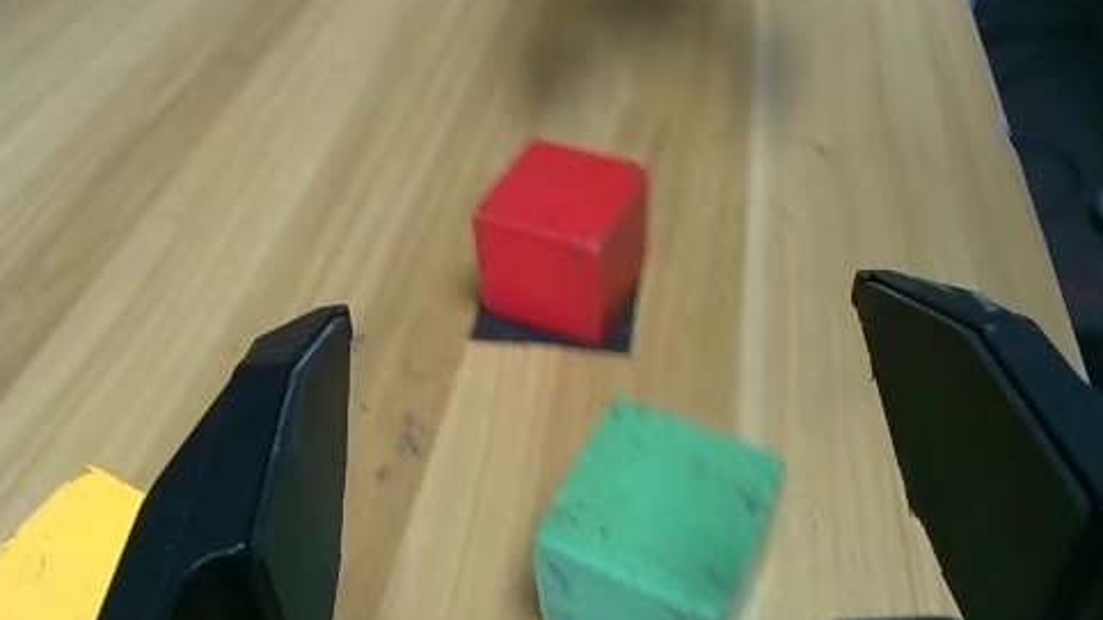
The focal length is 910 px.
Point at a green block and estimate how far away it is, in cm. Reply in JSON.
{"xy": [648, 541], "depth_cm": 17.8}
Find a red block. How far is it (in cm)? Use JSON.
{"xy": [564, 220], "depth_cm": 25.2}
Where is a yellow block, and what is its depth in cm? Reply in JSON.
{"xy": [33, 598], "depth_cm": 17.5}
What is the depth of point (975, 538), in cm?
9.3
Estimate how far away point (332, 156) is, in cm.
35.4
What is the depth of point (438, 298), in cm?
29.1
